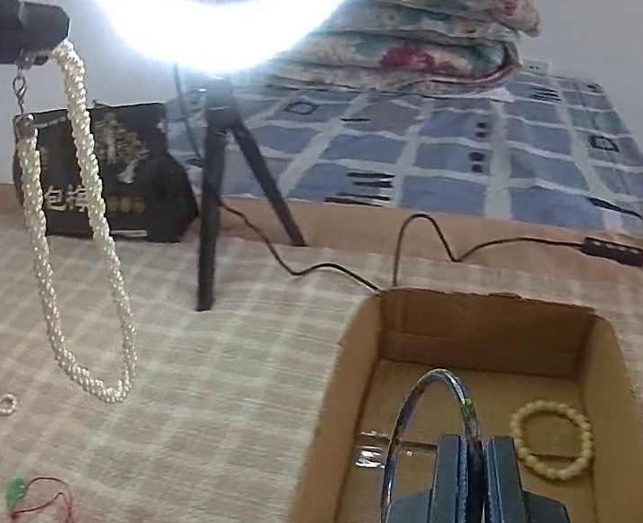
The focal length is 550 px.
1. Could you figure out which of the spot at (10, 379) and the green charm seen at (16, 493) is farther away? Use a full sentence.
Between the spot at (10, 379) and the green charm seen at (16, 493), the more distant from the lens is the spot at (10, 379).
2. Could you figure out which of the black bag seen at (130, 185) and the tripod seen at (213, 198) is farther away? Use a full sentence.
Between the black bag seen at (130, 185) and the tripod seen at (213, 198), the more distant from the lens is the black bag.
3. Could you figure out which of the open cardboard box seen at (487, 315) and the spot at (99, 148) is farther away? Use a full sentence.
Between the open cardboard box seen at (487, 315) and the spot at (99, 148), the more distant from the lens is the spot at (99, 148).
